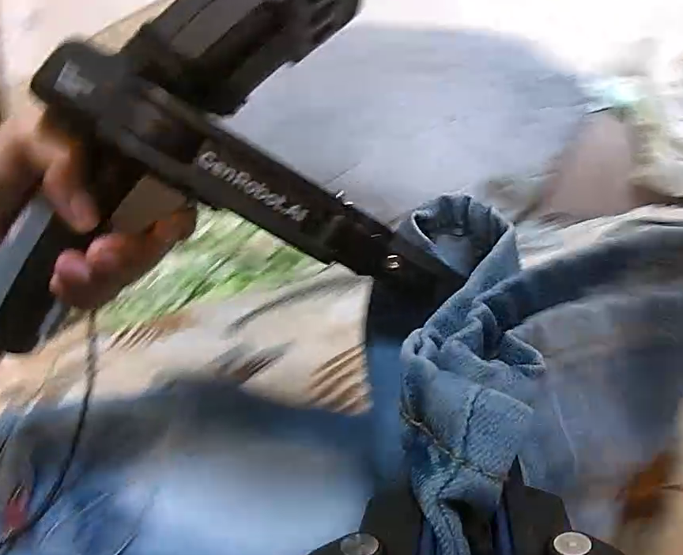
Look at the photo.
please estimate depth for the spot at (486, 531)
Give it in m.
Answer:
0.090 meters.
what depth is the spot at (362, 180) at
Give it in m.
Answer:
0.593 meters.
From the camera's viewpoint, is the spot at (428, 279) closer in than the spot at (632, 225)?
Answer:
Yes.
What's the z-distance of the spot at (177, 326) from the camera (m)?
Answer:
0.583 meters.
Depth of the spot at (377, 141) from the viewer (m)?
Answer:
0.608 meters.
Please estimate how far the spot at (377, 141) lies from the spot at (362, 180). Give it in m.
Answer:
0.059 meters.
